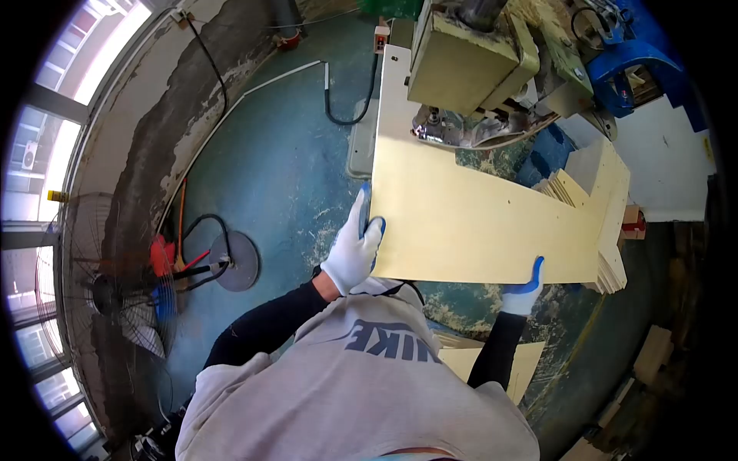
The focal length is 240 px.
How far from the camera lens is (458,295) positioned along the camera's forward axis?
145.5cm

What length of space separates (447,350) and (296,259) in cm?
103.2

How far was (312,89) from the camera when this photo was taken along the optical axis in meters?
1.408

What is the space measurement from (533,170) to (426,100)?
1546 millimetres

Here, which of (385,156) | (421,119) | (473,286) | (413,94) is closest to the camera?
(413,94)

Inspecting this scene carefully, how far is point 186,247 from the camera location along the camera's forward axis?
1.402m

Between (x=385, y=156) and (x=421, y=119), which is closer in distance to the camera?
(x=421, y=119)

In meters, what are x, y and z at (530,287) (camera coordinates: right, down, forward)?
(0.358, 0.115, 0.409)

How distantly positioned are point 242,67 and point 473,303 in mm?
2416

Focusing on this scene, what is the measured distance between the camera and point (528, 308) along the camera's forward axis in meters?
0.395

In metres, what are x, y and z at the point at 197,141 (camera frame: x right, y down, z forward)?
(-1.282, -0.710, 1.358)

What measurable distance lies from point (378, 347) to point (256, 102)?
177.5cm

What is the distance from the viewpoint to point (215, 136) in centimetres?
137.8

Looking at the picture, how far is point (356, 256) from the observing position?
0.331 m

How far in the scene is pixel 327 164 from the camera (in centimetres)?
144.0

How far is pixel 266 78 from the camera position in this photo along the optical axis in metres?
1.379

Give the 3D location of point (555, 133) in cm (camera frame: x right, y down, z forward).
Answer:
(153.1, -81.3, 129.2)

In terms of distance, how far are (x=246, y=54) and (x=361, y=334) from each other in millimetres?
1937

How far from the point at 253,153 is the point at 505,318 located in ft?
5.310

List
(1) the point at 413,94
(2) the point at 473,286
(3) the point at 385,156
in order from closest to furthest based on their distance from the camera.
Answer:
(1) the point at 413,94, (3) the point at 385,156, (2) the point at 473,286

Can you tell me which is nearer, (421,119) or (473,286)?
(421,119)

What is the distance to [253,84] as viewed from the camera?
139.0 cm
